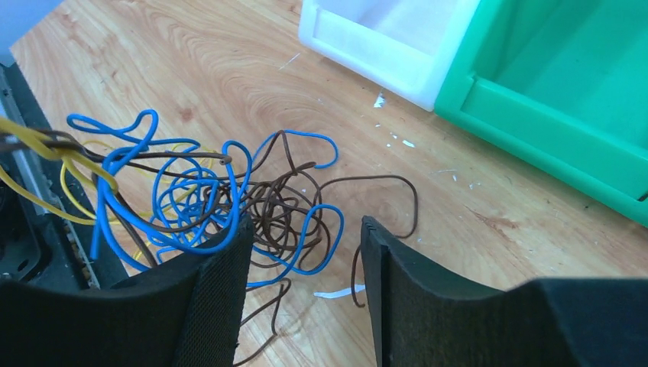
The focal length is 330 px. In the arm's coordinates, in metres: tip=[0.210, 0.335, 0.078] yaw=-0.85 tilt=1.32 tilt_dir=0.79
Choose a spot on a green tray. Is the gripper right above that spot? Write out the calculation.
Green tray: pixel (545, 88)
Where the gripper would land: (341, 256)
Offset right in the image ≈ 0.140 m
Offset up in the image ≈ 0.097 m
Image right, in the arm's axes = (cos(yaw), sin(yaw)) = (cos(-0.85), sin(-0.85)) = (0.660, -0.751)
Image up, in the arm's axes = (-sin(yaw), cos(yaw)) = (0.751, 0.660)
Move = offset right × image right + offset up × image up = 0.140 × (0.660, -0.751) + 0.097 × (0.751, 0.660) = (0.165, -0.041) m
Target = tip + move = (0.210, 0.335) + (0.165, -0.041) = (0.375, 0.294) m
Length of the move = √(0.165² + (-0.041)²) = 0.170 m
Lined up (within 0.02 m)? 0.170 ≥ 0.02, so no
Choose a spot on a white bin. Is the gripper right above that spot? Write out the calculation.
White bin: pixel (377, 38)
Where the gripper would land: (341, 256)
Offset right in the image ≈ 0.039 m
Offset up in the image ≈ 0.126 m
Image right, in the arm's axes = (cos(yaw), sin(yaw)) = (cos(-0.85), sin(-0.85)) = (0.660, -0.751)
Image up, in the arm's axes = (-sin(yaw), cos(yaw)) = (0.751, 0.660)
Move = offset right × image right + offset up × image up = 0.039 × (0.660, -0.751) + 0.126 × (0.751, 0.660) = (0.120, 0.054) m
Target = tip + move = (0.210, 0.335) + (0.120, 0.054) = (0.330, 0.389) m
Length of the move = √(0.120² + 0.054²) = 0.132 m
Lined up (within 0.02 m)? 0.132 ≥ 0.02, so no
